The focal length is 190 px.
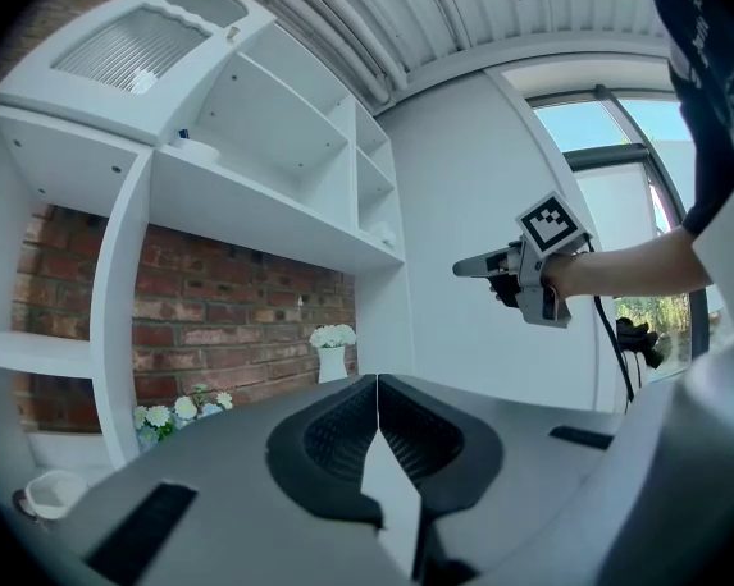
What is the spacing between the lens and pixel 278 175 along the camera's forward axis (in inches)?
21.36

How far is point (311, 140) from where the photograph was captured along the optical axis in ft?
1.51

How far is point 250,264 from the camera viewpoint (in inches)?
20.78

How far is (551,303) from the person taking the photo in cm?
18.8

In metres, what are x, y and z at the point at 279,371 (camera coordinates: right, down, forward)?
(-0.273, 0.249, 0.562)

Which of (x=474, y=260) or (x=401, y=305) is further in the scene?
(x=401, y=305)

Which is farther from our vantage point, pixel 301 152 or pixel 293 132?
pixel 301 152

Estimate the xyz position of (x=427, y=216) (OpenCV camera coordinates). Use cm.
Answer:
(31.8, -40.4, 95.0)

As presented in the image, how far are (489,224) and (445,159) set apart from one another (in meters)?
0.48

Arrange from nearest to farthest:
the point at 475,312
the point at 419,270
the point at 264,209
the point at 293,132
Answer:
the point at 264,209 < the point at 293,132 < the point at 475,312 < the point at 419,270

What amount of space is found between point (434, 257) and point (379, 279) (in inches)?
14.25

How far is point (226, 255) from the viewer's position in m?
0.47

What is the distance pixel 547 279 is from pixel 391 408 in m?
0.24

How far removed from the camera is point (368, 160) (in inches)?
21.93

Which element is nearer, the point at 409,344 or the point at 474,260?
the point at 474,260

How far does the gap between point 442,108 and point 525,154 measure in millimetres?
679

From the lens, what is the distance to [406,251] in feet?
3.30

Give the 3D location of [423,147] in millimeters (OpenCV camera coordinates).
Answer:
(344, -902, 986)

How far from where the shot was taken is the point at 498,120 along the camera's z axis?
72.8cm

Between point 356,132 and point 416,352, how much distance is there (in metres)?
1.08

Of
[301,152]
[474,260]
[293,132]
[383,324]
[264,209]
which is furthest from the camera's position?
[383,324]

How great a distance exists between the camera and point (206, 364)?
15.56 inches

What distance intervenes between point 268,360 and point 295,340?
113 millimetres
